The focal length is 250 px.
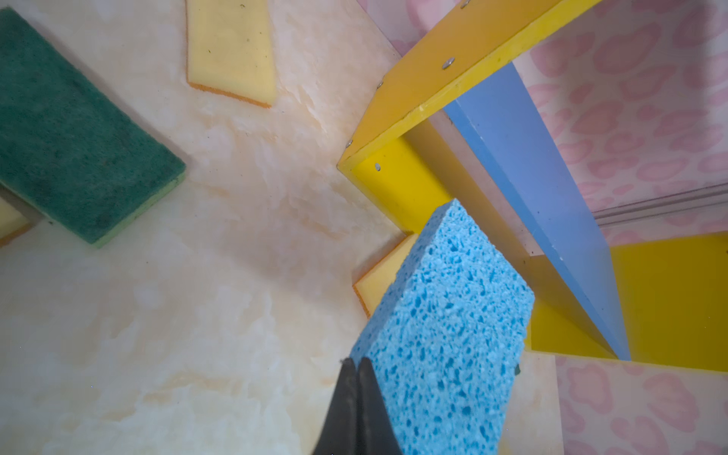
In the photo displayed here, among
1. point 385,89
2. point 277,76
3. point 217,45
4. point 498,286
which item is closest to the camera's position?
point 498,286

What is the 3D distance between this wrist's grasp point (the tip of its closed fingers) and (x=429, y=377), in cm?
3.6

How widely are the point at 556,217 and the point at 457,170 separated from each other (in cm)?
18.5

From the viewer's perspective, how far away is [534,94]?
475 mm

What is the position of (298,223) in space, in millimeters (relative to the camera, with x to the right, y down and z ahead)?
(-55, -4, 248)

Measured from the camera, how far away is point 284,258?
23.2 centimetres

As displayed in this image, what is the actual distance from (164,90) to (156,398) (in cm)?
20.7

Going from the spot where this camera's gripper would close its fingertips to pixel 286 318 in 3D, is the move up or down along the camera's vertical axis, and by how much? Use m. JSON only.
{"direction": "down", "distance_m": 0.024}

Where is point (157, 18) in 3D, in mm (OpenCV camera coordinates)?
(-162, -160, 208)

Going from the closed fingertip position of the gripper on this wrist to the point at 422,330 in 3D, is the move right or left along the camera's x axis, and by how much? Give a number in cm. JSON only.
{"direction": "right", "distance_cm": 3.0}

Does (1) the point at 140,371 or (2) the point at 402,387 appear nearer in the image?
(2) the point at 402,387

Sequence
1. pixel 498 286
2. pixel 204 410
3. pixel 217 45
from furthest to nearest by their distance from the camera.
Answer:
pixel 217 45 → pixel 204 410 → pixel 498 286

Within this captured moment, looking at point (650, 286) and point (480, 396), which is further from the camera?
point (650, 286)

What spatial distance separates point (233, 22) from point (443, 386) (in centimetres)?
30.2

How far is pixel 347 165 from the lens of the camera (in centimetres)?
28.6

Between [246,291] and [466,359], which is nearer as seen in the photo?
[466,359]

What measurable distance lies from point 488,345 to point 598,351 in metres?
0.463

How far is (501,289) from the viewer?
14.1 centimetres

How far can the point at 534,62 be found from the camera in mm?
435

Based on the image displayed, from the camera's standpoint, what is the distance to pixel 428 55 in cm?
26.7

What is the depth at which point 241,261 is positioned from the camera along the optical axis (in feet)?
0.685

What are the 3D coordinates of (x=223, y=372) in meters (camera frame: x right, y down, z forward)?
(-0.095, 0.099, 0.185)

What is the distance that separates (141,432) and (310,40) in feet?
1.229

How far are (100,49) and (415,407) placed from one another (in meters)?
0.287

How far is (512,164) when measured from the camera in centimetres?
23.8

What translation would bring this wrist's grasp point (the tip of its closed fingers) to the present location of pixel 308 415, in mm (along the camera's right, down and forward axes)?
(-38, 98, 122)

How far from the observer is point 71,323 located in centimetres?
14.5
